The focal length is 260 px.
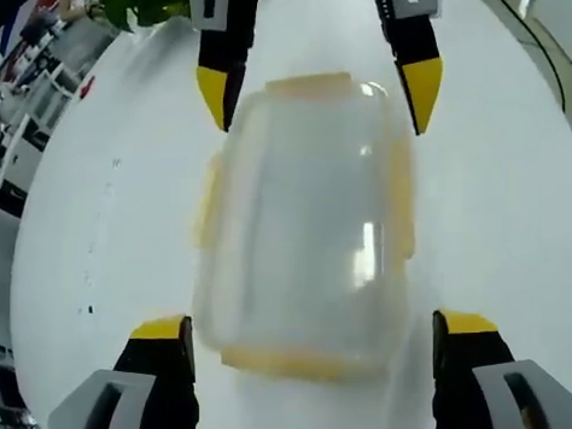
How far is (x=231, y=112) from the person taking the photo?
6.09 inches

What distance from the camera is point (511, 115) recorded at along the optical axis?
17.3 cm

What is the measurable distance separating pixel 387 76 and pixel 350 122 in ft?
0.257

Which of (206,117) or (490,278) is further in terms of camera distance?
(206,117)

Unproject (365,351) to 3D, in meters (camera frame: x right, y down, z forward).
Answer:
(0.053, 0.098, 0.157)

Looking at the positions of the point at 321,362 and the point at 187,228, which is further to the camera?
the point at 187,228

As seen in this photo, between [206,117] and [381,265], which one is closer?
[381,265]

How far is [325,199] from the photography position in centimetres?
20.4

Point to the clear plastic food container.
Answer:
(305, 228)

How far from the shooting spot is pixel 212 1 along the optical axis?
0.315ft

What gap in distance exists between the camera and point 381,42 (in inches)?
9.88

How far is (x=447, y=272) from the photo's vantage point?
0.515ft

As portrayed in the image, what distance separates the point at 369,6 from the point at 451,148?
291mm

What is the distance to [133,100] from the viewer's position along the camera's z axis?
14.61 inches

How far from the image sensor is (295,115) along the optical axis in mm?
243

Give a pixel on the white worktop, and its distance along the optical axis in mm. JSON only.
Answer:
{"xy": [500, 210], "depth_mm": 155}

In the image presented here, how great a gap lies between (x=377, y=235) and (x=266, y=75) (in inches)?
9.03

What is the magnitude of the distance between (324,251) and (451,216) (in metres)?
0.105

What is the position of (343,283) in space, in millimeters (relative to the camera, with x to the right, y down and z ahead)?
(41, 51, 178)
